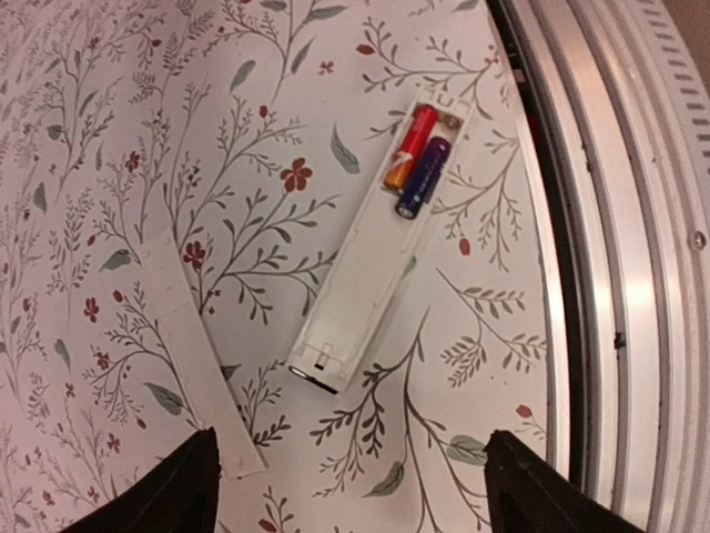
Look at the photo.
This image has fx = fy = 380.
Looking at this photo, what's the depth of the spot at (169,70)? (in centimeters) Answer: Roughly 22.6 cm.
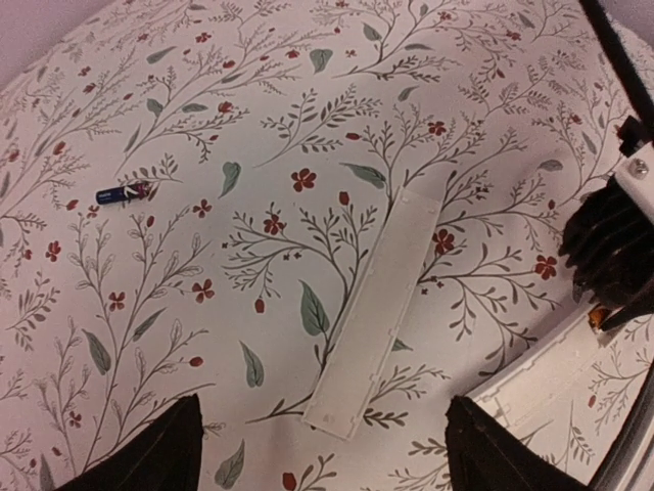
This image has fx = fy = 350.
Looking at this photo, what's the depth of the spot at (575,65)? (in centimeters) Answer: Roughly 26.8 cm.
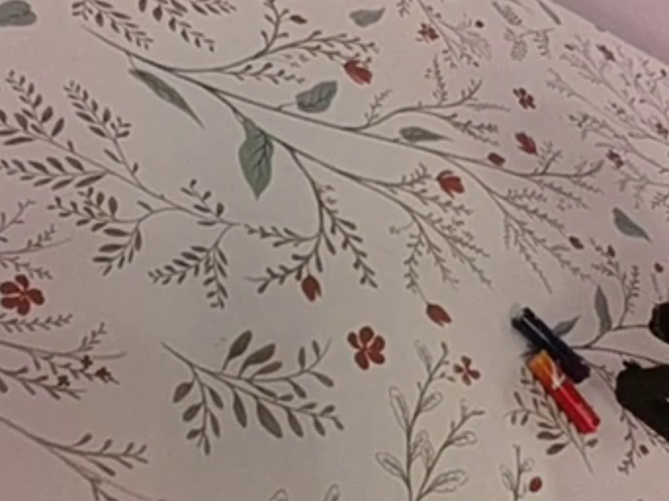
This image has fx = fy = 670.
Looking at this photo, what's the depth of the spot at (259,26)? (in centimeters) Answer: Roughly 31.9 cm.
